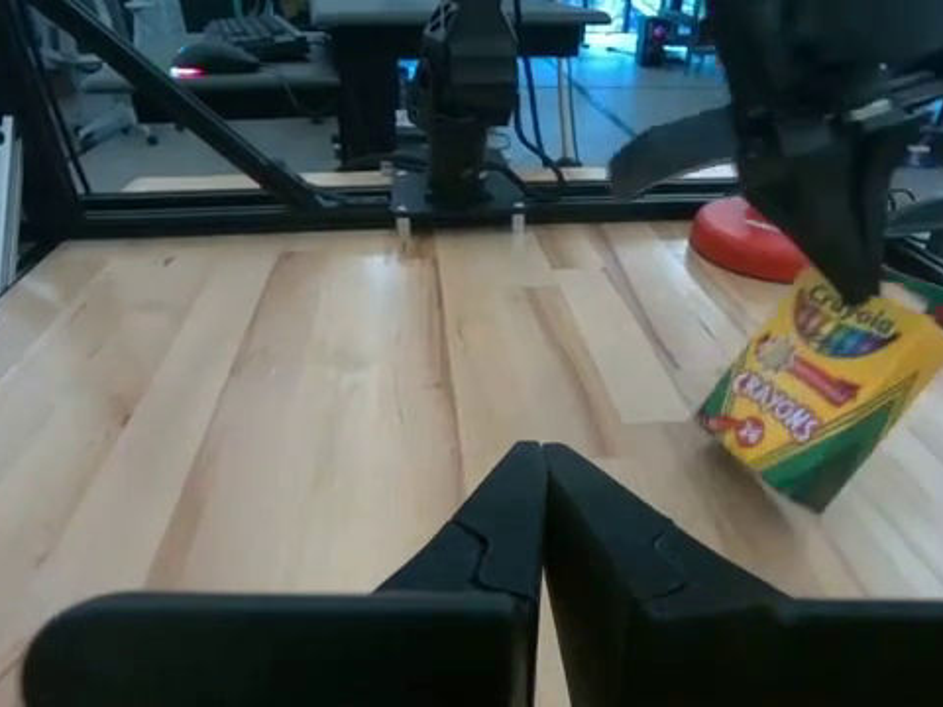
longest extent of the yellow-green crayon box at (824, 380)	0.11 m
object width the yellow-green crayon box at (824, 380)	0.07 m
